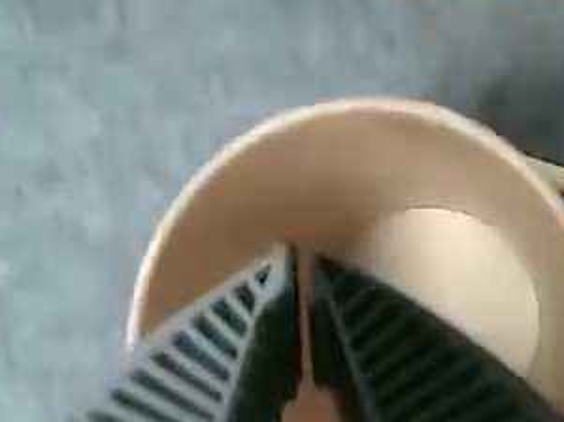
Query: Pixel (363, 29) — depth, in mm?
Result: 205
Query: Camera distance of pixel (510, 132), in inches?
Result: 7.6
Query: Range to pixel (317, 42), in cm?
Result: 20.8
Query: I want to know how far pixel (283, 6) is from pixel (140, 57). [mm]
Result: 39
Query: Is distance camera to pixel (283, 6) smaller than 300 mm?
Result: Yep
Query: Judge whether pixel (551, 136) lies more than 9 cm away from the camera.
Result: Yep
